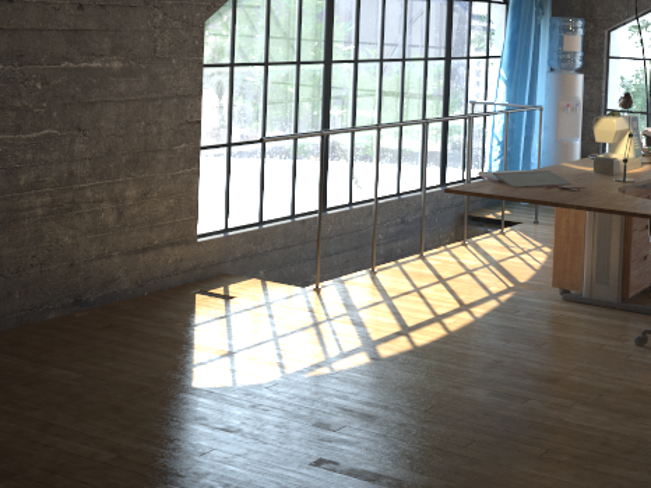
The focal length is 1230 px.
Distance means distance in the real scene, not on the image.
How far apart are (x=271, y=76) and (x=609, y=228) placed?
2627 cm

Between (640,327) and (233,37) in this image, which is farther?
(233,37)

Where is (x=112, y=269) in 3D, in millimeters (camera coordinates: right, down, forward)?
(-1037, 114, 6158)

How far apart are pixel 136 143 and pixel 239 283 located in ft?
3.30

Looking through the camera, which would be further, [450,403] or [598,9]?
[598,9]

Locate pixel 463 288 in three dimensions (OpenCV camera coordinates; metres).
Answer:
(0.74, 0.24, 6.72)

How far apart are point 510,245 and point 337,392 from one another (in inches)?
130

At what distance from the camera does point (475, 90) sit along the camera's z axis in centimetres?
3724

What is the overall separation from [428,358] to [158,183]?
1779mm

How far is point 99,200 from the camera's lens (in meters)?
6.01

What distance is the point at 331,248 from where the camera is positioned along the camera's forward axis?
7754mm

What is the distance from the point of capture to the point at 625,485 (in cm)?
406

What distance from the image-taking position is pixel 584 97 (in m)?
9.87

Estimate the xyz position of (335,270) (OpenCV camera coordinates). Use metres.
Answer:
(0.07, 0.16, 7.83)

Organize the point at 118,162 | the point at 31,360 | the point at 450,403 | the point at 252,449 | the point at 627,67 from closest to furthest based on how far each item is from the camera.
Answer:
the point at 252,449
the point at 450,403
the point at 31,360
the point at 118,162
the point at 627,67

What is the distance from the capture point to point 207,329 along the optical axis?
5.76m

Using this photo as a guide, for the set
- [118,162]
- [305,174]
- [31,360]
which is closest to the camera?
[31,360]

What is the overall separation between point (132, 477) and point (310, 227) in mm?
3630

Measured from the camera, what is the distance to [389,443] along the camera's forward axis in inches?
172

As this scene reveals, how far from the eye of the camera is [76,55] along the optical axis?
573 cm

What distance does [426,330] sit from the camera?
5.85 metres

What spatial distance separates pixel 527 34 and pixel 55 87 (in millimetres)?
4582
